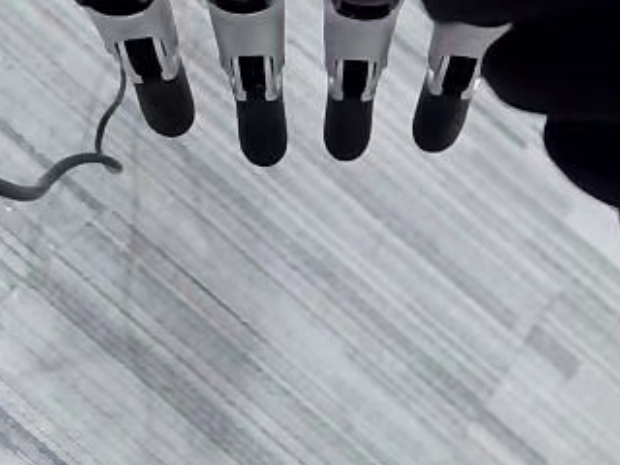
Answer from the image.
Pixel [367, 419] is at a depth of five hundred ninety-three millimetres.
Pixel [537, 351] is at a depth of six hundred thirty-seven millimetres.
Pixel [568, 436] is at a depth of six hundred twelve millimetres.
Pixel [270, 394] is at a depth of five hundred eighty-nine millimetres.
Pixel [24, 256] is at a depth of five hundred ninety-nine millimetres.
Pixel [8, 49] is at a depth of six hundred sixty-one millimetres.
